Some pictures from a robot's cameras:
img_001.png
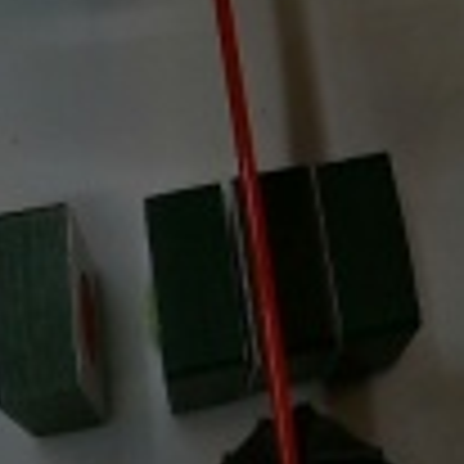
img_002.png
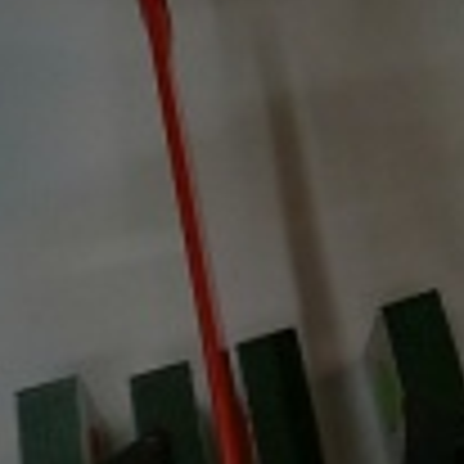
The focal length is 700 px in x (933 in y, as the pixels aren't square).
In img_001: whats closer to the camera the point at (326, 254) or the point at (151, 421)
the point at (326, 254)
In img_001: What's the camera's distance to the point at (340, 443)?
approx. 11.6 cm
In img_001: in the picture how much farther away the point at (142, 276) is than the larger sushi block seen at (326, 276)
approx. 3.9 cm
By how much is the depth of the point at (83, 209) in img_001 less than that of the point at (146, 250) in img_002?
5.5 cm
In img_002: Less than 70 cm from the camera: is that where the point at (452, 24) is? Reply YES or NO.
YES
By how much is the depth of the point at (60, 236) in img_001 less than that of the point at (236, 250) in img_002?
9.3 cm
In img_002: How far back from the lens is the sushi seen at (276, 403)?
approx. 19.3 cm
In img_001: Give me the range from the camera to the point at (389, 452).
approx. 17.7 cm
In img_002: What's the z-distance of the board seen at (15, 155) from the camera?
approx. 27.2 cm
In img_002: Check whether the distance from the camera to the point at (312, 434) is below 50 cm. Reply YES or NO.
YES
